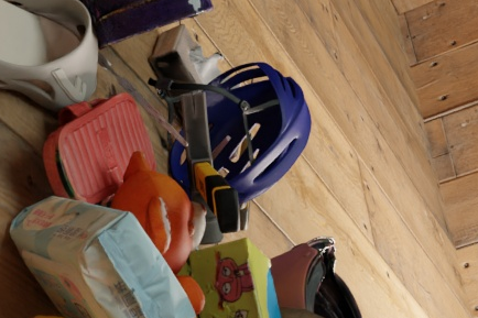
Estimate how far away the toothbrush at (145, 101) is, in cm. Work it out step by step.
Opposite edges: (98, 54), (185, 146)
Actual span across the line of sight ≈ 13.8 cm
Apparent span = √((185 - 98)² + (146 - 54)²) = 127 px
Focal length ≈ 1010 px
Distance from the camera = focal length · actual span / apparent span = 1010 · 13.8 / 127 = 109.7 cm
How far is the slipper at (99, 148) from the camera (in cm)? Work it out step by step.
Opposite edges: (42, 154), (154, 154)
Actual span across the line of sight ≈ 11.0 cm
Apparent span = 154 - 42 = 112 px
Distance from the camera = focal length · actual span / apparent span = 1010 · 11.0 / 112 = 99.2 cm
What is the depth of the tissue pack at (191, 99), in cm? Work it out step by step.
Opposite edges: (159, 34), (212, 160)
Actual span across the line of sight ≈ 18.4 cm
Apparent span = √((212 - 159)² + (160 - 34)²) = 137 px
Distance from the camera = focal length · actual span / apparent span = 1010 · 18.4 / 137 = 135.6 cm
